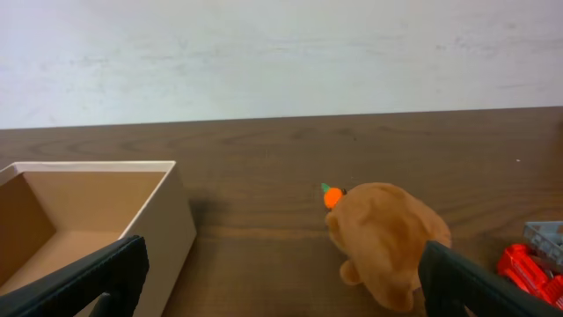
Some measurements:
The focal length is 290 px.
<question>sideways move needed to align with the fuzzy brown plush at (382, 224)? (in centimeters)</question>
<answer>From here, 8.3 cm to the right.</answer>
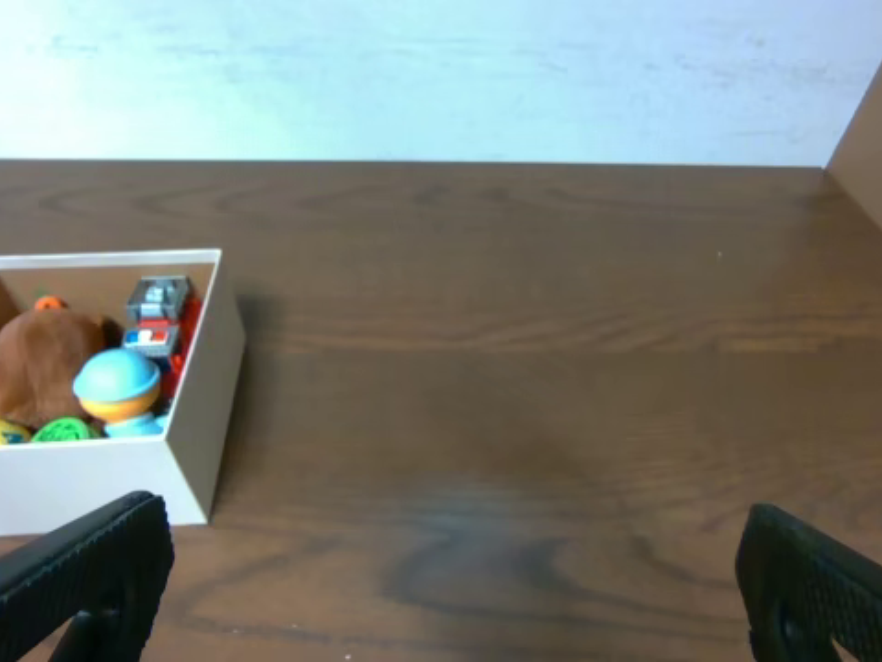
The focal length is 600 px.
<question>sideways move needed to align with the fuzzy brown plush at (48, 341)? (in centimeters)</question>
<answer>From here, 28.6 cm to the left.</answer>
